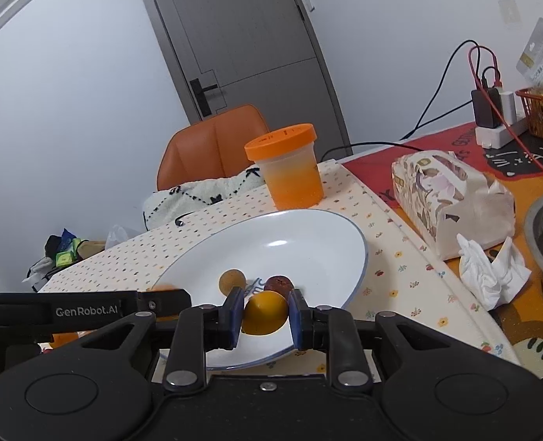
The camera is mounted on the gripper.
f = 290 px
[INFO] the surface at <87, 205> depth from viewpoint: 1690 mm
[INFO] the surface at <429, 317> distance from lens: 174 mm
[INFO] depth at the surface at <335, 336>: 78 mm
